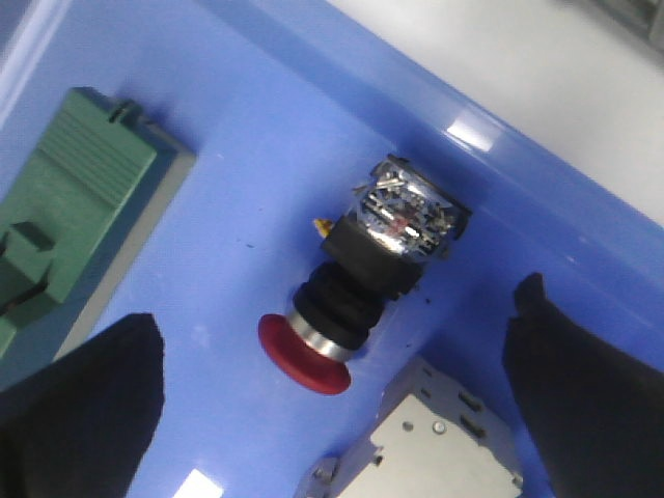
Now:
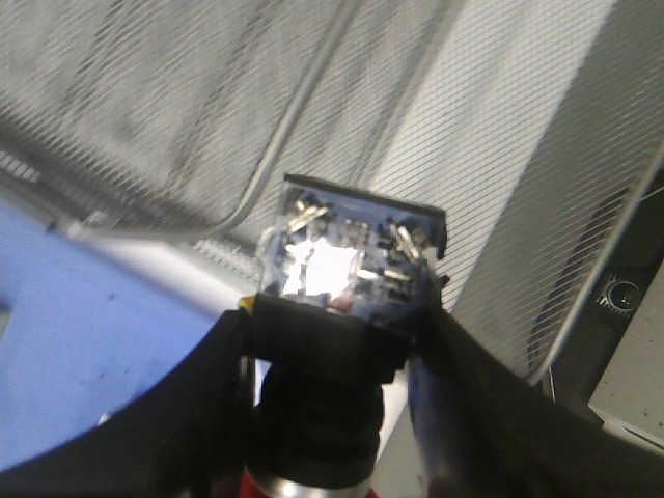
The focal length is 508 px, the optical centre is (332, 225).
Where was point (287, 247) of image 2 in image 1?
moved
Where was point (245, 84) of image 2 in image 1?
out of view
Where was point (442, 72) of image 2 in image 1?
out of view
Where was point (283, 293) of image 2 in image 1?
moved
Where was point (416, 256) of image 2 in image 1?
moved
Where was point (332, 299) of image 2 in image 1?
moved
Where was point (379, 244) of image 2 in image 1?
moved
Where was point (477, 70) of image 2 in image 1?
out of view
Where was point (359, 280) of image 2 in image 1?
moved
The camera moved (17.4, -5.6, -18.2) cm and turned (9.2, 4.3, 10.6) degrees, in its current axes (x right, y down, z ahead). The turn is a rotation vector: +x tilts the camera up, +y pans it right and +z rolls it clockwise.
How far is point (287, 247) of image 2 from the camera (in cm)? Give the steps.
Match in image 1: it moved, so can't triangulate
Depth by eye ~ 11.1 cm
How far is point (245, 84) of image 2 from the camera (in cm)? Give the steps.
Match in image 1: out of view, so can't triangulate
Depth by eye ~ 35.6 cm
